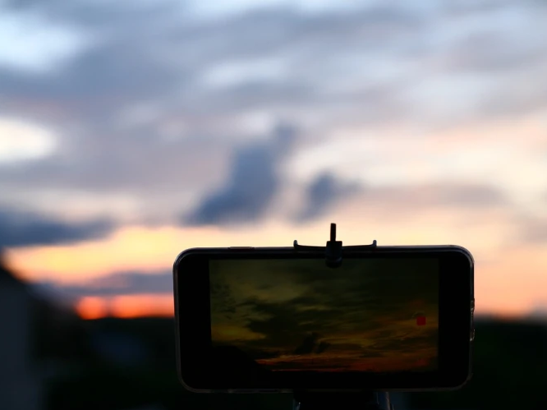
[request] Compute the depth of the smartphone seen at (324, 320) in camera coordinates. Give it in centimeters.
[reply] roughly 49.2cm
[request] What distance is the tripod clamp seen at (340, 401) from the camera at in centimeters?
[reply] roughly 51.3cm
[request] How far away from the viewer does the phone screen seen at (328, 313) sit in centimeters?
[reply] roughly 49.3cm
